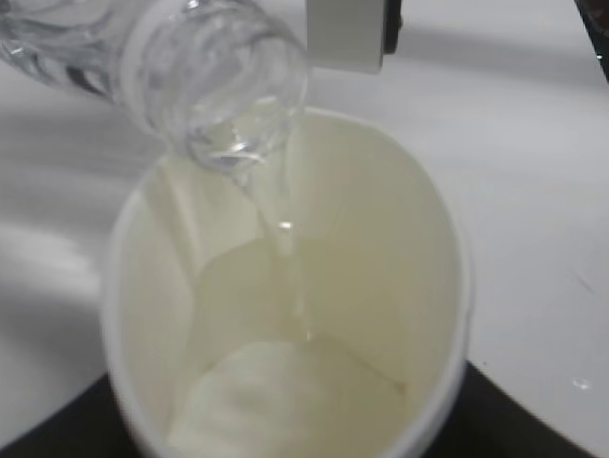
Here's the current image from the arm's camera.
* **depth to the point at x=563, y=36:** 15.9in
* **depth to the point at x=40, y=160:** 10.3in
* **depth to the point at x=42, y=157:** 10.4in
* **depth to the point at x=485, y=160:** 11.4in
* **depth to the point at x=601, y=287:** 9.1in
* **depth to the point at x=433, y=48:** 14.9in
